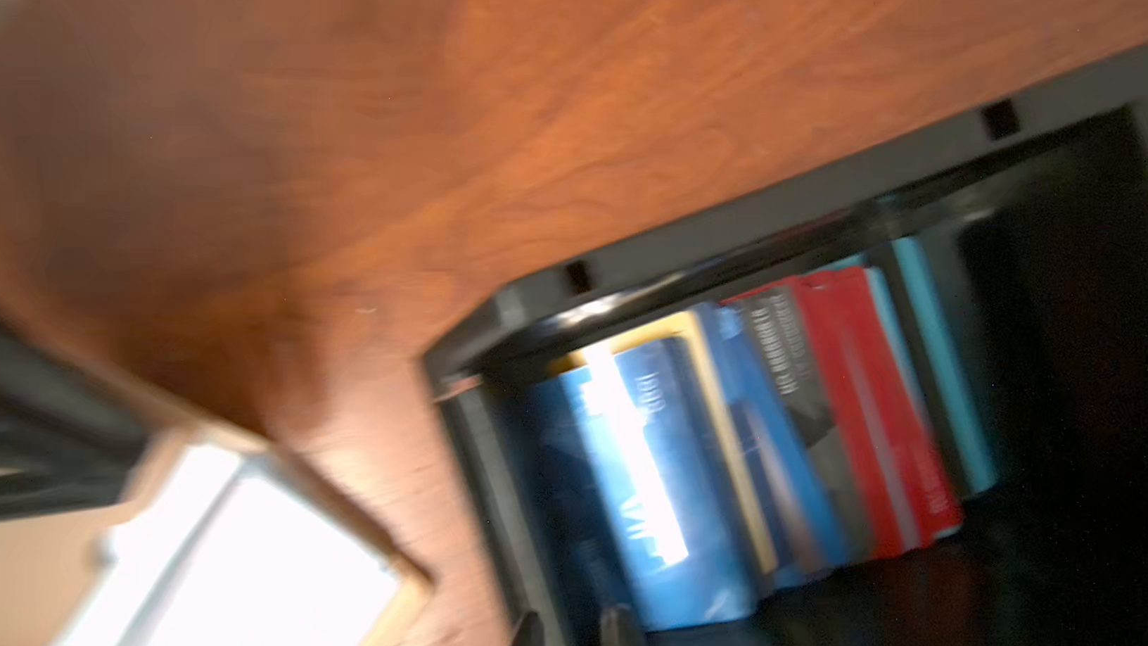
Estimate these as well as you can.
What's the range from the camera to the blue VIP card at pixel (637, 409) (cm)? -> 15.4
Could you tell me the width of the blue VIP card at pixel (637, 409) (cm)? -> 4.1
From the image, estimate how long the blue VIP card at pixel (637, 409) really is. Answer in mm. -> 87
